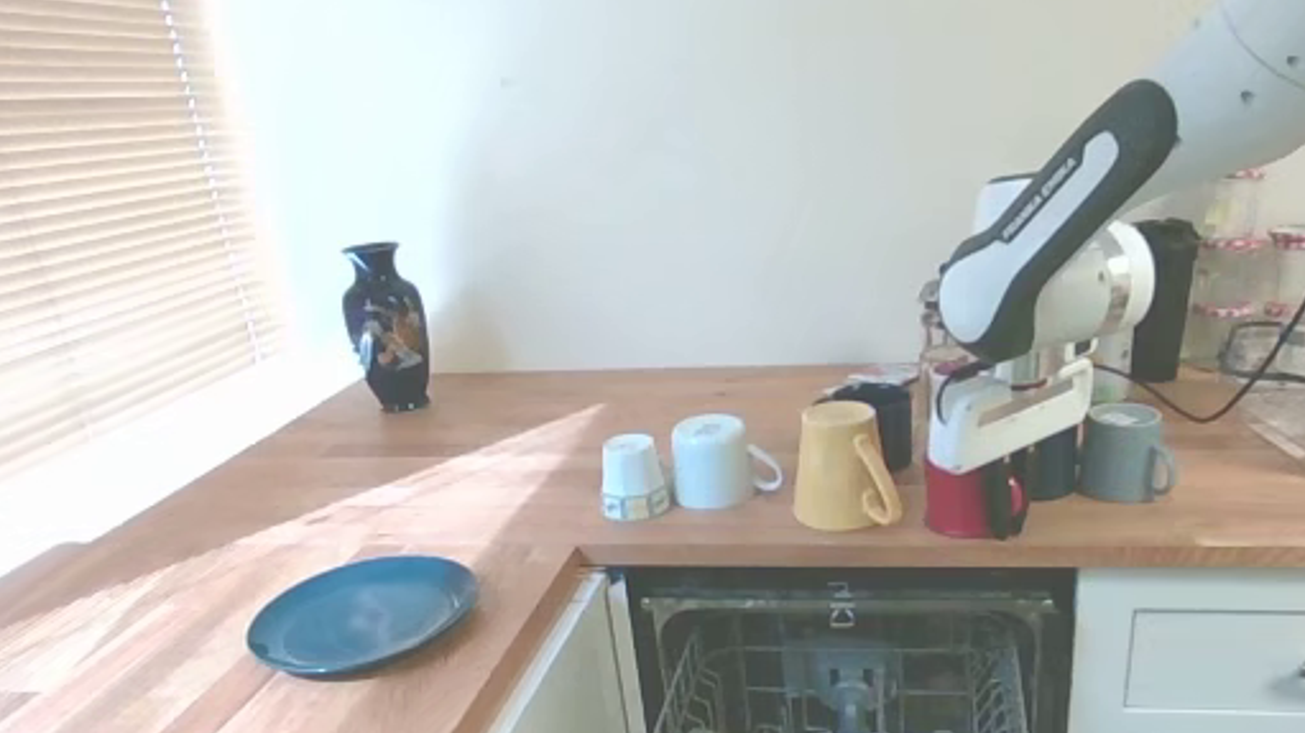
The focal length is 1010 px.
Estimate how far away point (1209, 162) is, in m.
0.640
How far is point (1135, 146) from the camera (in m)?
0.641
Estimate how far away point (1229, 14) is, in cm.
59.3
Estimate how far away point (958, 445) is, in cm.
91.1
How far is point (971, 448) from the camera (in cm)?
92.3
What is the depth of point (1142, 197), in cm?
66.8
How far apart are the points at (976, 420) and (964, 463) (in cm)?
4.1
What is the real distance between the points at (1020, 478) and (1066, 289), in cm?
26.3
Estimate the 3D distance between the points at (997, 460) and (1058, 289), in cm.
23.0
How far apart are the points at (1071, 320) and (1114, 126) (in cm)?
17.3
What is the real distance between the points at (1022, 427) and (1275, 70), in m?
0.419
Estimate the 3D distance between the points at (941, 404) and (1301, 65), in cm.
39.4
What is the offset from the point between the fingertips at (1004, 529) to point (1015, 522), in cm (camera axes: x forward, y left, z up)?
-0.8, -0.8, 0.8
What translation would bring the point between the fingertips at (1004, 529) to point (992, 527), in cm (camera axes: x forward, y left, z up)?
-0.4, 1.4, 0.3
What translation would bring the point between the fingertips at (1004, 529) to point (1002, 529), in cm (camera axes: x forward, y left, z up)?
-1.5, 0.6, 0.1
